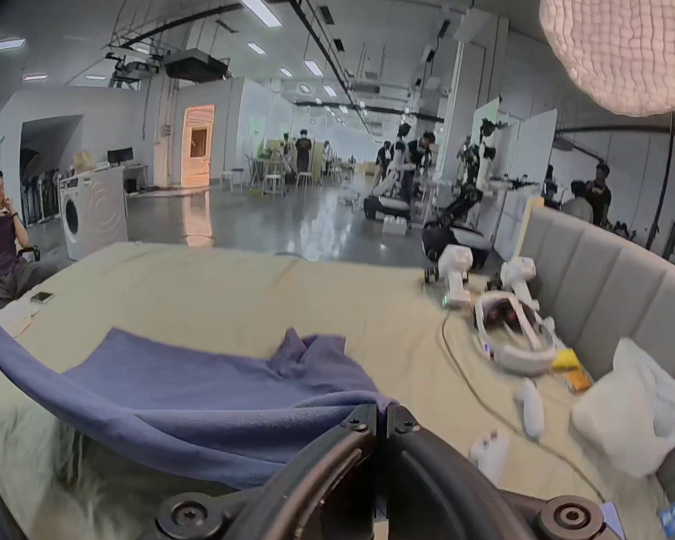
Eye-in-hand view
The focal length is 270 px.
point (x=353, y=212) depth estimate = 4.49 meters
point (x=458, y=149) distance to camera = 4.93 meters
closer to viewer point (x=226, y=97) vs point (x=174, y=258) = point (x=174, y=258)
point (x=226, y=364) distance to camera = 0.49 meters
